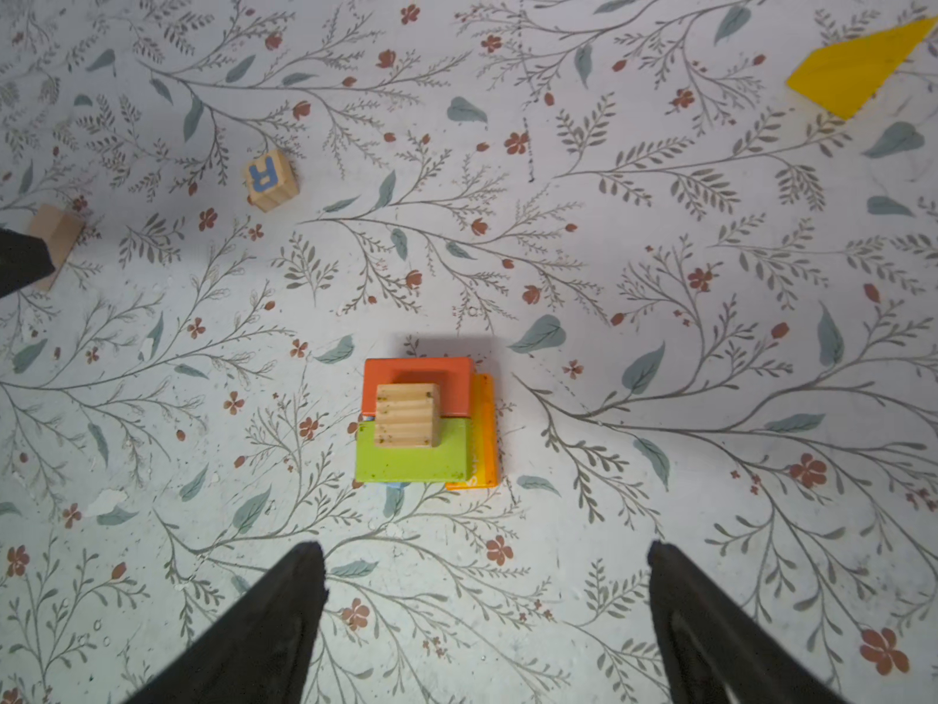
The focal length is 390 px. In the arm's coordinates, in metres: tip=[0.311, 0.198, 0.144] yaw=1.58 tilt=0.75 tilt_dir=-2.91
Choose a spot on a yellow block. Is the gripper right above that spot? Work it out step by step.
Yellow block: at (860, 66)
Where the gripper would land: (529, 502)
Offset right in the image: about 0.186 m
Offset up in the image: about 0.210 m
Image right, in the arm's axes = (cos(yaw), sin(yaw)) = (cos(1.58), sin(1.58)) = (-0.009, 1.000)
Image up, in the arm's axes = (-sin(yaw), cos(yaw)) = (-1.000, -0.009)
Move = offset right * image right + offset up * image up = 0.186 * (-0.009, 1.000) + 0.210 * (-1.000, -0.009) = (-0.212, 0.184) m
Goal = tip + move = (0.311, 0.198) + (-0.212, 0.184) = (0.099, 0.382) m
Distance to move = sqrt((-0.212)^2 + 0.184^2) = 0.281 m
Lined up (within 0.02 m)? 0.281 >= 0.02, so no
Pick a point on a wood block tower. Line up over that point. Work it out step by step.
Wood block tower: at (421, 427)
Where the gripper would land: (529, 502)
Offset right in the image: about -0.048 m
Offset up in the image: about 0.036 m
Image right, in the arm's axes = (cos(yaw), sin(yaw)) = (cos(1.58), sin(1.58)) = (-0.009, 1.000)
Image up, in the arm's axes = (-sin(yaw), cos(yaw)) = (-1.000, -0.009)
Move = offset right * image right + offset up * image up = -0.048 * (-0.009, 1.000) + 0.036 * (-1.000, -0.009) = (-0.036, -0.048) m
Goal = tip + move = (0.311, 0.198) + (-0.036, -0.048) = (0.275, 0.150) m
Distance to move = sqrt((-0.036)^2 + (-0.048)^2) = 0.060 m
Lined up to begin with (within 0.02 m)? 0.060 >= 0.02, so no
